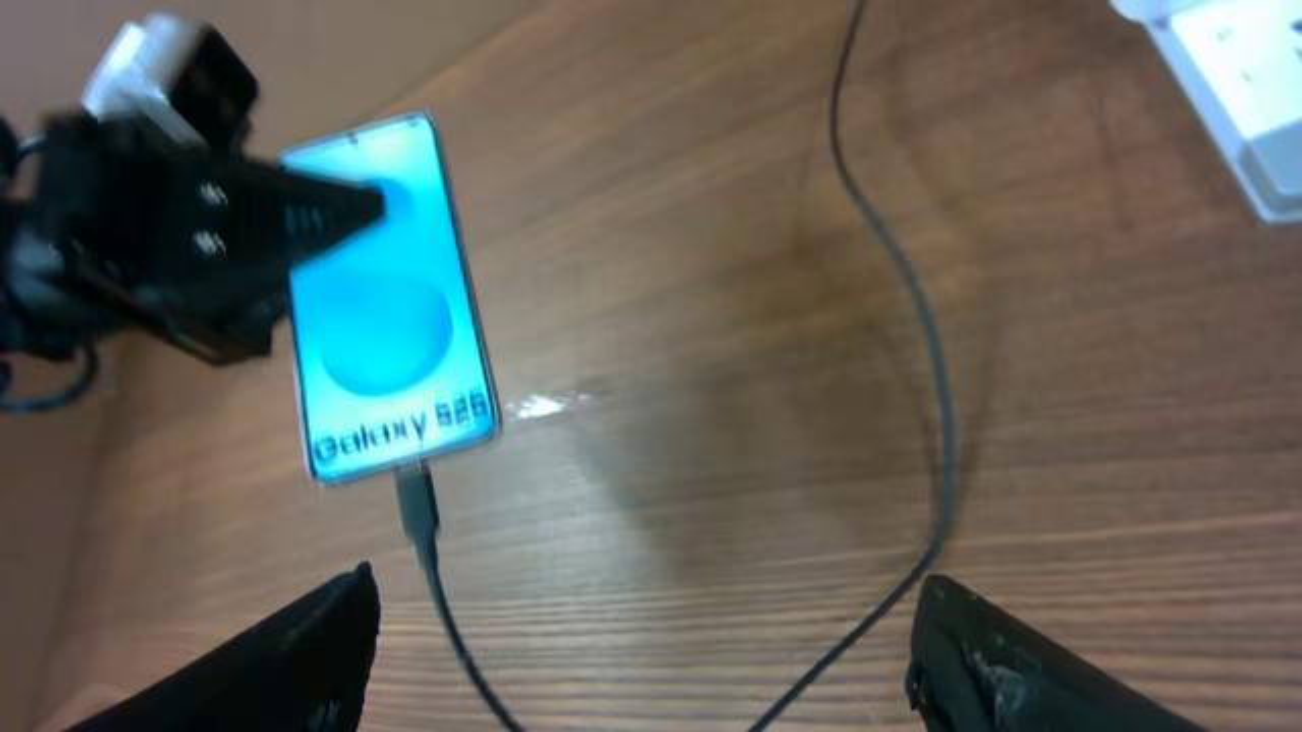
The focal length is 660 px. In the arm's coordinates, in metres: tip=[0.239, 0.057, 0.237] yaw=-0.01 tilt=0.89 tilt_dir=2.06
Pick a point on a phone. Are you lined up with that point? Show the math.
Phone: at (395, 375)
Going straight down, the gripper lands at: (923, 595)
Error right in the picture ≈ -0.142 m
Error up in the picture ≈ 0.074 m
Picture right, in the arm's axes = (cos(yaw), sin(yaw)) = (cos(-0.01), sin(-0.01)) = (1.000, -0.010)
Picture up, in the arm's axes = (-sin(yaw), cos(yaw)) = (0.010, 1.000)
Move = error right × picture right + error up × picture up = -0.142 × (1.000, -0.010) + 0.074 × (0.010, 1.000) = (-0.141, 0.075) m
Goal = tip + move = (0.239, 0.057) + (-0.141, 0.075) = (0.098, 0.132) m
Length of the move = √((-0.141)² + 0.075²) = 0.160 m
Lined up (within 0.02 m)? 0.160 ≥ 0.02, so no
